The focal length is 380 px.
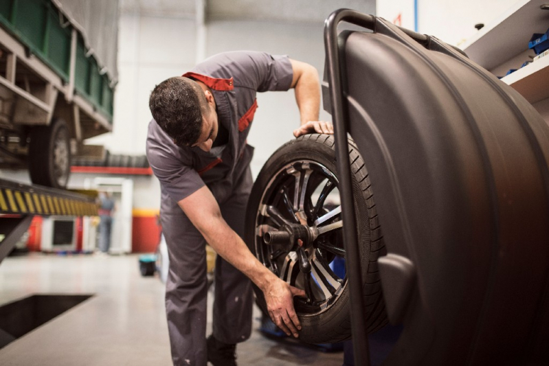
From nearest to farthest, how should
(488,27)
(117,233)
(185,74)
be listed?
(185,74) < (488,27) < (117,233)

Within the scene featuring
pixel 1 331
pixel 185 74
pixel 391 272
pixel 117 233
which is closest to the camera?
pixel 391 272

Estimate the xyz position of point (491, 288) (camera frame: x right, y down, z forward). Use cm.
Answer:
(38, 19, 68)

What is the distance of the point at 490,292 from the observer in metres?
0.68

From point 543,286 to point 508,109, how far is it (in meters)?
0.36

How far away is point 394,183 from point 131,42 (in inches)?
420

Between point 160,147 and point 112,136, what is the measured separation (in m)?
9.44

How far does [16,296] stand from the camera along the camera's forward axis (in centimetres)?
324

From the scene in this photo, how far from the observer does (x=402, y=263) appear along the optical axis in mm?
699

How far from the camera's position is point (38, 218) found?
8984 mm

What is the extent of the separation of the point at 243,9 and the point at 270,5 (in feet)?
2.21

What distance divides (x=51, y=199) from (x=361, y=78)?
273cm

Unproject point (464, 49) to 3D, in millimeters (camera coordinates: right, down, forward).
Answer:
(916, -647, 1849)

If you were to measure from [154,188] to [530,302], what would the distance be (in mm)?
9934

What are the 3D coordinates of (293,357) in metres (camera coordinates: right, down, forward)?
(0.09, 0.81, 1.79)

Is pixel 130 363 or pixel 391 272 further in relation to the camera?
pixel 130 363

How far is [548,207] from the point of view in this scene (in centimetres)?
72

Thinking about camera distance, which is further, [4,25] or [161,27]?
[161,27]

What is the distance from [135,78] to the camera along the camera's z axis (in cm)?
991

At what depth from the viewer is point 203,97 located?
123 centimetres

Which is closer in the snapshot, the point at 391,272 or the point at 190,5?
the point at 391,272

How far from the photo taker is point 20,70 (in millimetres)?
2887

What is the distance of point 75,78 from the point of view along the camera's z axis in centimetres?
361
